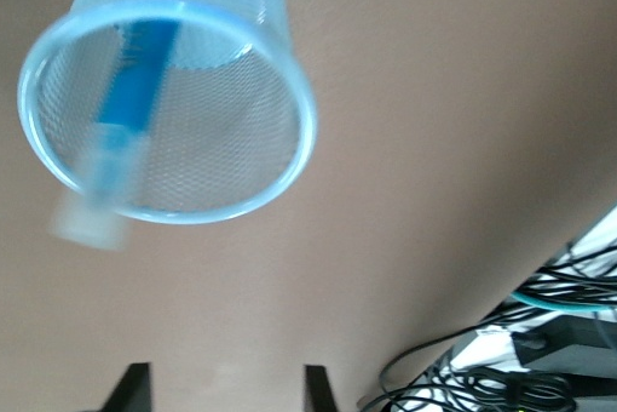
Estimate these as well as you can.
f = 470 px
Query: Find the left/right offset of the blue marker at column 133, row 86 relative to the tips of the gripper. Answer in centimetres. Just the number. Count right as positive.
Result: -3.0
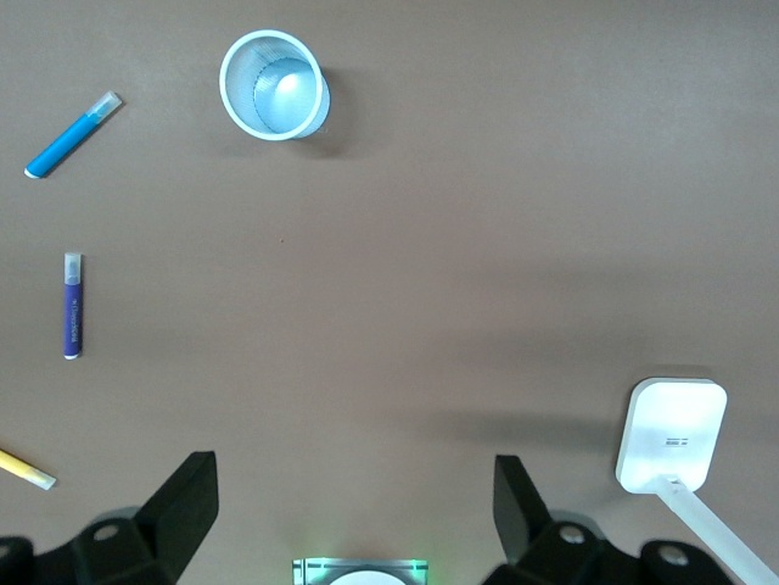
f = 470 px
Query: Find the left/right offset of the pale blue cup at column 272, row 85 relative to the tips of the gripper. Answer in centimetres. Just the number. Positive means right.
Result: -11.1
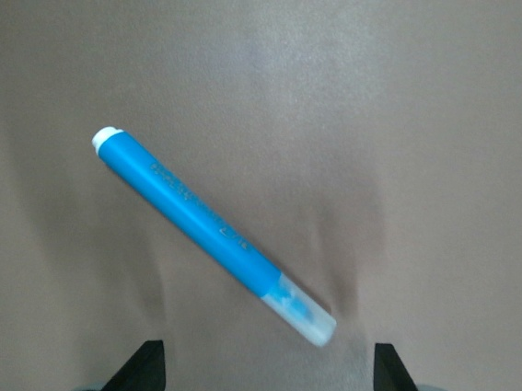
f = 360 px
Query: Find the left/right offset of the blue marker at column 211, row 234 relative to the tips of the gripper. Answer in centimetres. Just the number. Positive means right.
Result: -2.5
